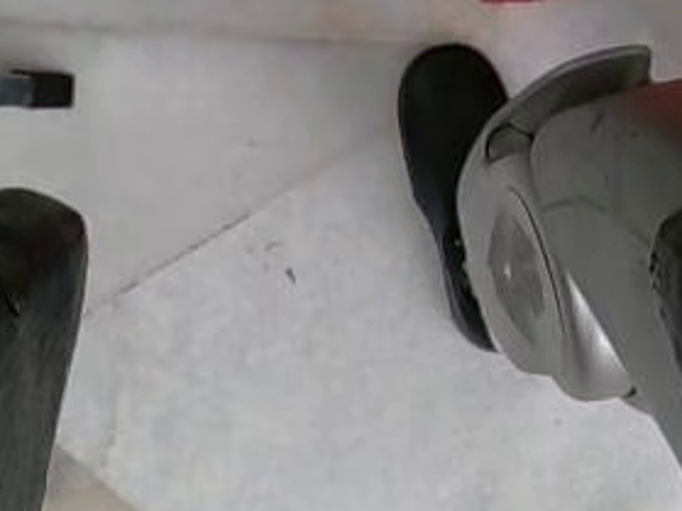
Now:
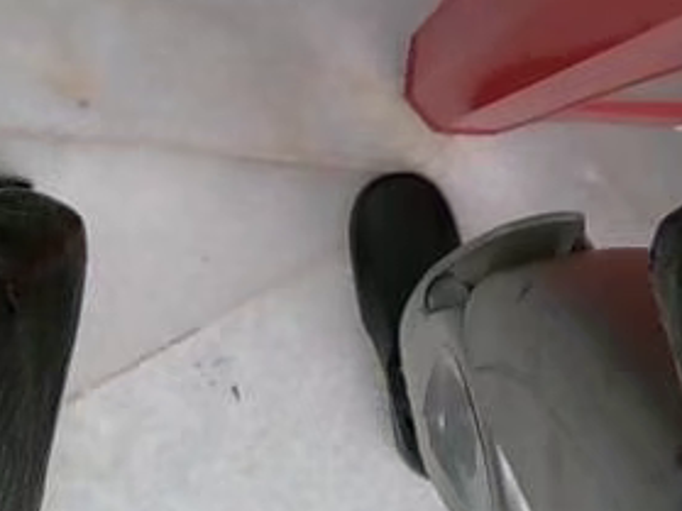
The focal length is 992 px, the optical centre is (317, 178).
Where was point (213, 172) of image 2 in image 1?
[256, 54]
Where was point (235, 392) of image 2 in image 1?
[290, 275]
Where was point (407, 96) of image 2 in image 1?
out of view
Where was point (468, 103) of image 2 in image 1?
out of view
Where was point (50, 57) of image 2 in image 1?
out of view
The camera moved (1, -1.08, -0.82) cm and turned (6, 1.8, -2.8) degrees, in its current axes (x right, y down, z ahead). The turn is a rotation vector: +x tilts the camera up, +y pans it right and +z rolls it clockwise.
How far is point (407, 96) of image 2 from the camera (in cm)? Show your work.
Match in image 1: out of view, so can't triangulate
Depth ≈ 61.2 cm
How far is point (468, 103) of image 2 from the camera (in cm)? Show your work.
Match in image 1: out of view, so can't triangulate
Depth ≈ 51.7 cm
